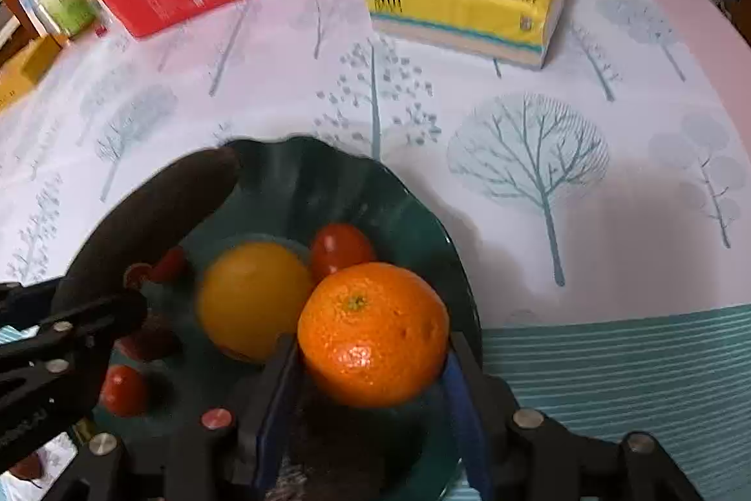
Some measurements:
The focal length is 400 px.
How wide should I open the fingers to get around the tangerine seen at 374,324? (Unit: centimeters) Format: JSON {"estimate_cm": 4.3}
